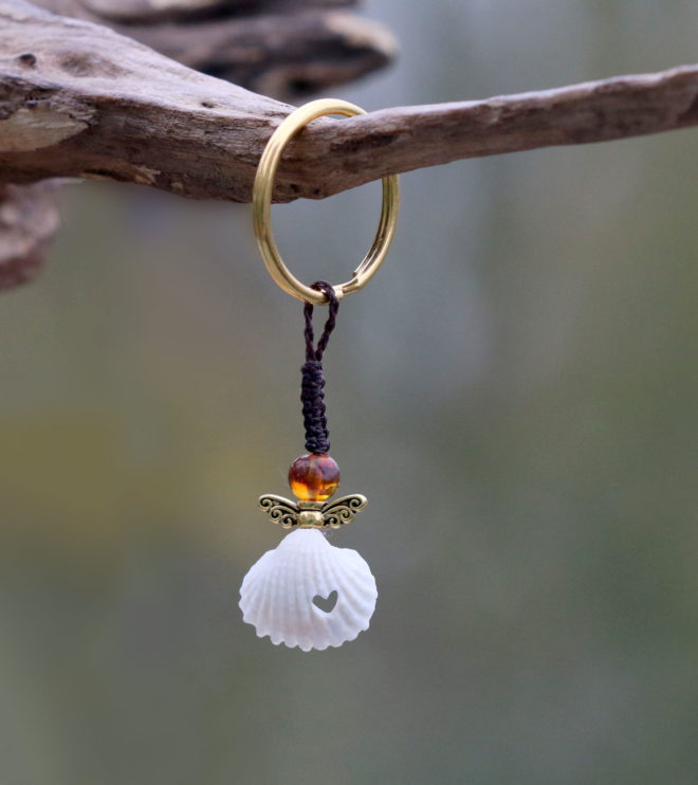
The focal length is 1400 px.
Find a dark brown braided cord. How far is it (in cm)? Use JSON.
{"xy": [317, 376], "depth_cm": 22.4}
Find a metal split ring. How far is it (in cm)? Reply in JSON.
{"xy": [267, 206], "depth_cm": 20.5}
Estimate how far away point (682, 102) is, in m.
0.18
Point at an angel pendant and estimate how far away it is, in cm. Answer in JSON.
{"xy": [310, 569], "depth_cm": 22.0}
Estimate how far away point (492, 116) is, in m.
0.19
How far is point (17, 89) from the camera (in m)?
0.23
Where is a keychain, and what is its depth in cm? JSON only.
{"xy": [316, 471], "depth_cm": 22.3}
